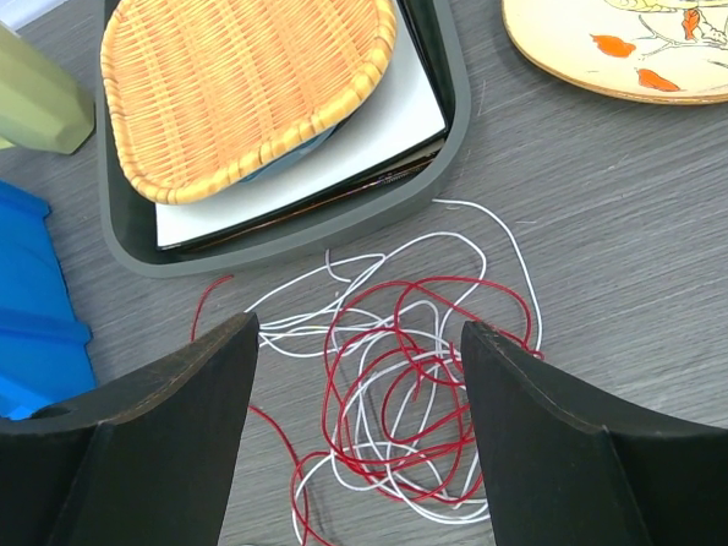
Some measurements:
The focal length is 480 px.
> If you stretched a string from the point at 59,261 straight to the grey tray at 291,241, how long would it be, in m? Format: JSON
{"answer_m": 0.263}
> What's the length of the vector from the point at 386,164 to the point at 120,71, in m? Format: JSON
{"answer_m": 0.205}
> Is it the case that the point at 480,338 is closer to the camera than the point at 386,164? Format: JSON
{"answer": true}
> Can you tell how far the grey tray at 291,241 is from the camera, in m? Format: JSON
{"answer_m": 0.270}
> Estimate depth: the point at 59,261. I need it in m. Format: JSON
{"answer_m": 0.411}
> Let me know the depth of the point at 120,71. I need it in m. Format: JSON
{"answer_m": 0.339}
